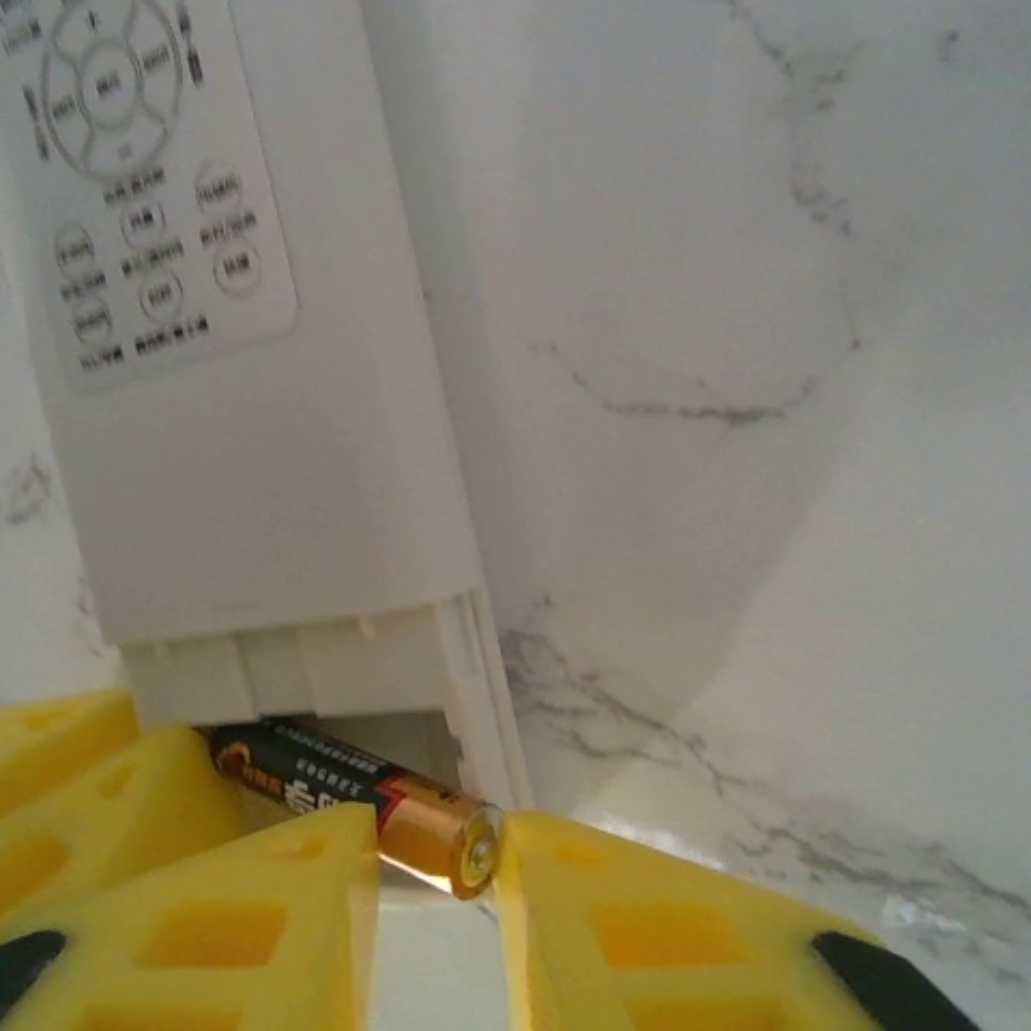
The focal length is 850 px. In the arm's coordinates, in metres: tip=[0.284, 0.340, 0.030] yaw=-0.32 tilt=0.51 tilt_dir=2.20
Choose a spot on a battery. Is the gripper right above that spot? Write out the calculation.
Battery: pixel (439, 832)
Where the gripper would land: (443, 845)
Error right in the picture ~ -0.001 m
Error up in the picture ~ 0.002 m
Picture right, in the arm's axes = (cos(yaw), sin(yaw)) = (cos(-0.32), sin(-0.32)) = (0.949, -0.315)
Picture up, in the arm's axes = (-sin(yaw), cos(yaw)) = (0.315, 0.949)
Move = error right * picture right + error up * picture up = -0.001 * (0.949, -0.315) + 0.002 * (0.315, 0.949) = (0.000, 0.002) m
Target = tip + move = (0.284, 0.340) + (0.000, 0.002) = (0.284, 0.342) m
Distance to move = sqrt(0.000**2 + 0.002**2) = 0.002 m
Lined up (within 0.02 m)? 0.002 < 0.02, so yes
